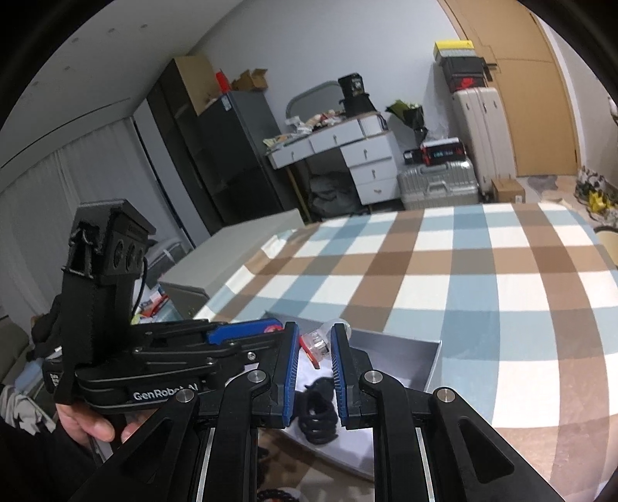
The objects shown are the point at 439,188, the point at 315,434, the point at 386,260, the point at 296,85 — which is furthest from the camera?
the point at 296,85

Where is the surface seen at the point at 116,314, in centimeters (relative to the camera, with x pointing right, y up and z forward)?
(-11.2, -2.6, 9.7)

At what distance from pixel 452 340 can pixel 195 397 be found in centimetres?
21.9

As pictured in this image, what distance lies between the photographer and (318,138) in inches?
59.07

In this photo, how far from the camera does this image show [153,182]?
2575 mm

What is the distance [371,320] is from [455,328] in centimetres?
9.8

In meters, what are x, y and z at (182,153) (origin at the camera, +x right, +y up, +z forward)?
(-1.501, 1.294, 2.167)

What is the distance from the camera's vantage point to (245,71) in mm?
1595

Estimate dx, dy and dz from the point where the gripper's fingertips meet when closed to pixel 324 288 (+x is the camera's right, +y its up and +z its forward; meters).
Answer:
(0.013, 0.005, 0.232)

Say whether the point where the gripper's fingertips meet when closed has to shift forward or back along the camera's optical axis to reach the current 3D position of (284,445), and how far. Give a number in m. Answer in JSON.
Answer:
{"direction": "forward", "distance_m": 0.040}

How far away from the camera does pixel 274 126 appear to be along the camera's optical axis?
1.961 meters

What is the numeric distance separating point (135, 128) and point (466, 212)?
12.129 ft

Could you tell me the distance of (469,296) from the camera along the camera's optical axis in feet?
0.750

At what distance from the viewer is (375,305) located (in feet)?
0.940

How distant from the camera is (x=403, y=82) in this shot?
1.342 metres

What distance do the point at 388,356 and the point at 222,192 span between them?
250.2 cm

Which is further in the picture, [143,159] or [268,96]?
[143,159]

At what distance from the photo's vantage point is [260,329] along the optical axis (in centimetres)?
17.9

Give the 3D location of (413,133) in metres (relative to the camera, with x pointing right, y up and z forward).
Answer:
(0.764, 1.049, 1.526)

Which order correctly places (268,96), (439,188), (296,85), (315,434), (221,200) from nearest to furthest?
(315,434) < (439,188) < (296,85) < (268,96) < (221,200)

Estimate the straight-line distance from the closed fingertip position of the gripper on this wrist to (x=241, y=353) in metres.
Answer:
0.046

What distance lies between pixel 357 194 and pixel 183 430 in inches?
75.53

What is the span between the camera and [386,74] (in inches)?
53.27

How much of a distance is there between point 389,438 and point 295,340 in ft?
0.204

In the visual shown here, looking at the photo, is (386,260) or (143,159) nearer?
(386,260)

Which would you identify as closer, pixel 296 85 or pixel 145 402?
pixel 145 402

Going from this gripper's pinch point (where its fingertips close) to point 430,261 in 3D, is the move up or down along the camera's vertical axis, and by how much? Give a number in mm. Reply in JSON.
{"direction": "up", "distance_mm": 46}
